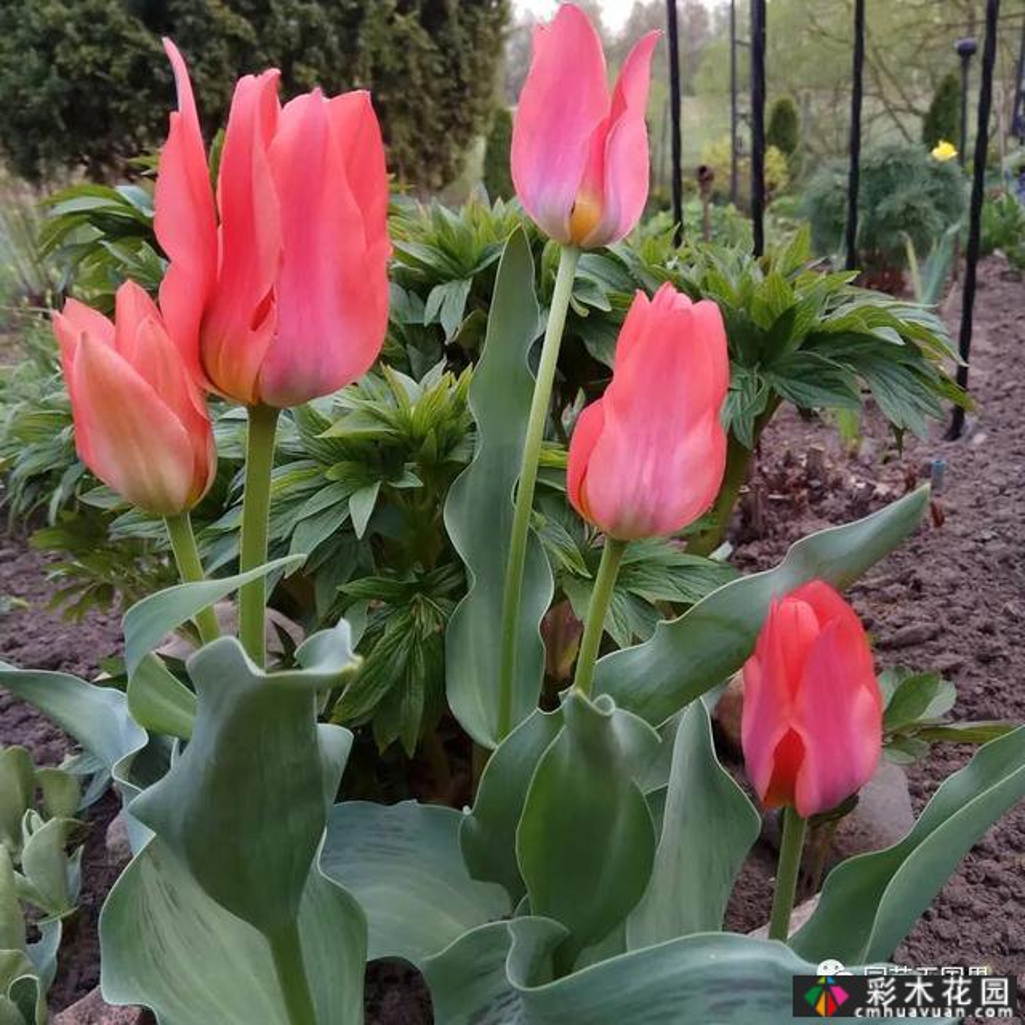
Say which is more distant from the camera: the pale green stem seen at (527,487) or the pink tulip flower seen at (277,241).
The pale green stem
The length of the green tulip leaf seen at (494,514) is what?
17.0 centimetres
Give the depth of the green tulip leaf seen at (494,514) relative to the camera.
53.5 centimetres
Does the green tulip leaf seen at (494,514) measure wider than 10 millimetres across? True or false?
True
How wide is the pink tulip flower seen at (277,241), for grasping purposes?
5.5 centimetres
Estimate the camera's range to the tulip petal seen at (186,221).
39.4 centimetres
